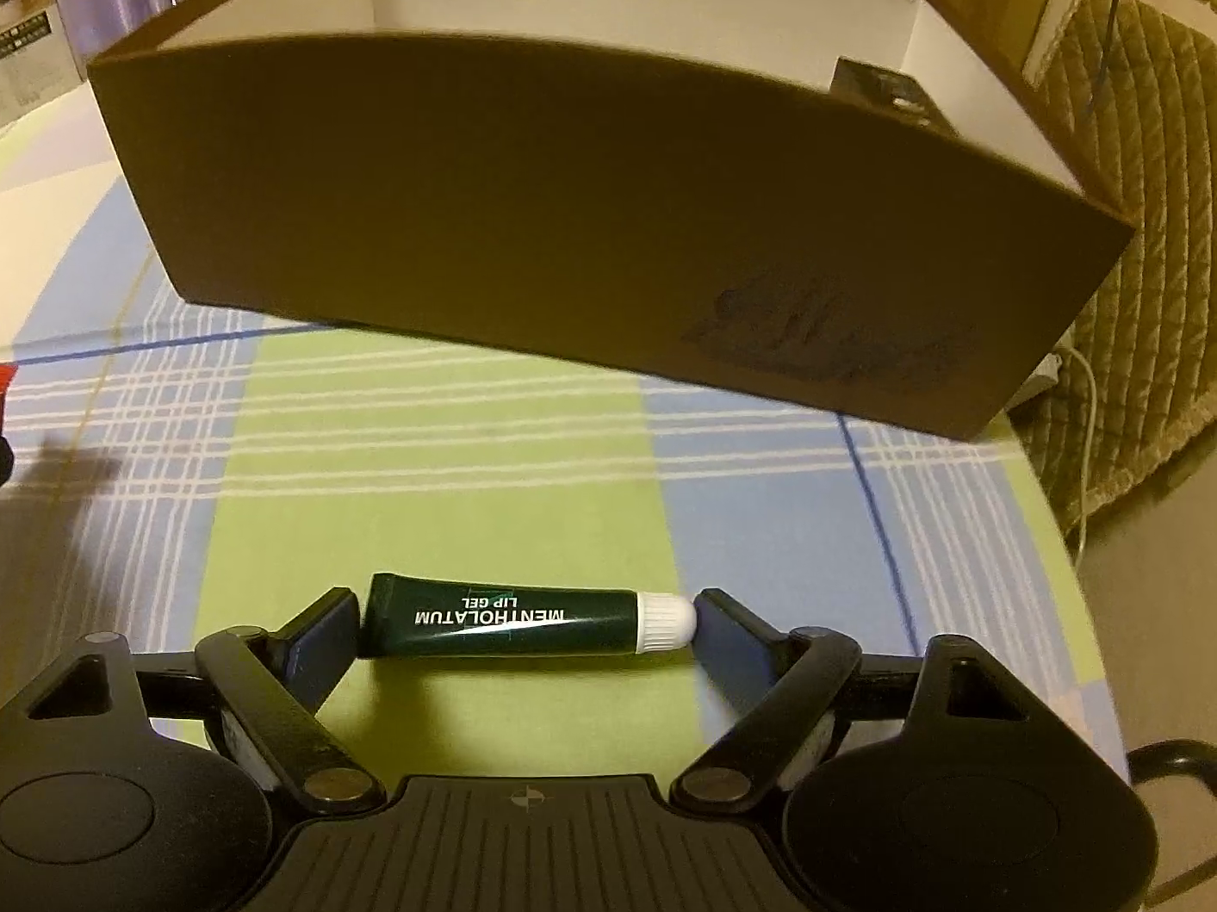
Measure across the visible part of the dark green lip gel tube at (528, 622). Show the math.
Real size ≈ 1.5 cm
Edges: (528, 587), (528, 654)
Size in pixels = 654 - 587 = 67 px
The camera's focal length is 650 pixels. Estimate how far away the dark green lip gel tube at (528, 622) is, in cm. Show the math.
Distance from the camera = focal length * real size / size in pixels = 650 * 1.5 / 67 = 14.6 cm
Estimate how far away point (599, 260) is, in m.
0.191
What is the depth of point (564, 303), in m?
0.210
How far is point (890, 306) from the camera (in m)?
0.174
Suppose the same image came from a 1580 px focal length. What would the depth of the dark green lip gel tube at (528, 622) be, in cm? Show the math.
Distance from the camera = focal length * real size / size in pixels = 1580 * 1.5 / 67 = 35.4 cm
